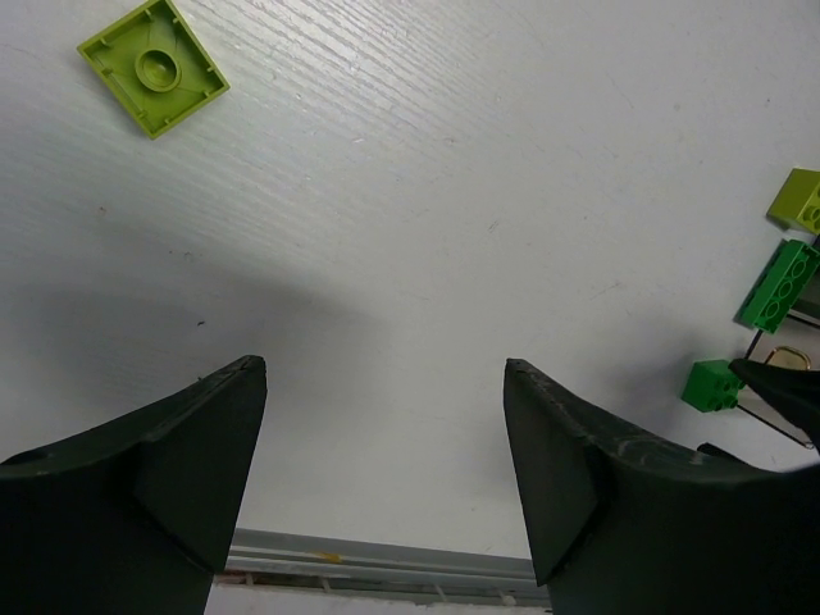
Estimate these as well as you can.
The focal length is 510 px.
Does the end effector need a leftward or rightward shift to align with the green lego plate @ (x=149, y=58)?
Left.

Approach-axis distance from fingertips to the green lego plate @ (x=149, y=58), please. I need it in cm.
Roughly 8.4 centimeters.

